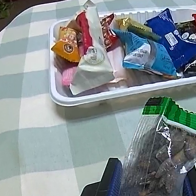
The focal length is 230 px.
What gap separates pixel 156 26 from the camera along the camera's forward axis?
34.6 cm

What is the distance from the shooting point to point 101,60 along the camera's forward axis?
262mm

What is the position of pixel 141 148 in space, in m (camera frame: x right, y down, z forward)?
(0.023, 0.027, 0.119)

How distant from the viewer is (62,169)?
0.726 ft

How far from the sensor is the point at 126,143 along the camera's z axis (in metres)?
0.235

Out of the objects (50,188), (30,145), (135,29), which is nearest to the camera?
(50,188)

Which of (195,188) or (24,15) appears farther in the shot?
(24,15)

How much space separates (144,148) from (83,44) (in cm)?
19.4

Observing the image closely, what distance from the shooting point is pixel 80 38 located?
12.05 inches

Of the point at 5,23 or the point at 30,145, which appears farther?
the point at 5,23

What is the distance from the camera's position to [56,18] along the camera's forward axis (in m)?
0.455

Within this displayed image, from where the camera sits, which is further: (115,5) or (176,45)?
(115,5)

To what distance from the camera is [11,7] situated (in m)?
1.733

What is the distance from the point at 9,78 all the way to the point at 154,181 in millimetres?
282

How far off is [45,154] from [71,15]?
0.320 metres

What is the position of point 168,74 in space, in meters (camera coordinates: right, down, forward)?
(0.089, -0.031, 0.283)

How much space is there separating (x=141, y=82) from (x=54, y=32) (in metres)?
0.177

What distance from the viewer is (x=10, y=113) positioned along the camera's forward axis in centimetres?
27.8

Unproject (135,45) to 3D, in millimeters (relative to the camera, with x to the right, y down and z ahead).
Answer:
(47, -67, 288)

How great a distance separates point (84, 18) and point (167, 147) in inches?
9.99

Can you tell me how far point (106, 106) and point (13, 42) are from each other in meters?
0.248

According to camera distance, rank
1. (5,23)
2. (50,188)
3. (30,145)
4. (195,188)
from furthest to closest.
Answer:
(5,23), (30,145), (50,188), (195,188)

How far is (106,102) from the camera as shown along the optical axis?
0.277 meters
